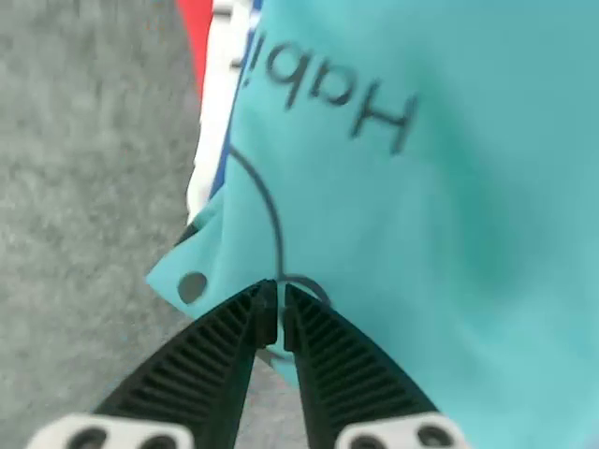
Checking: how far is the folded teal printed shirt at (x=421, y=187) from my camera right now?

It's 14.8 cm away.

How big is the depth gap between point (x=143, y=26) and point (x=254, y=296)?

By about 6.1 cm.

distance from camera to point (x=12, y=370)?

23.5 cm, roughly.

How far away from the viewer does point (x=171, y=282) sit?

It's roughly 16.3 cm from the lens.

Could you estimate how far point (x=138, y=231) is from the camera?

About 21.4 cm from the camera.

Need the farther of point (x=6, y=391) and point (x=249, y=221) from the camera.

Point (x=6, y=391) is further.

What's the straight distance from the folded teal printed shirt at (x=421, y=187) over to point (x=254, y=296)?

I get 6.9 cm.

Judging from the image, how far is point (x=249, y=221) from point (x=6, y=391)?

20.4 cm

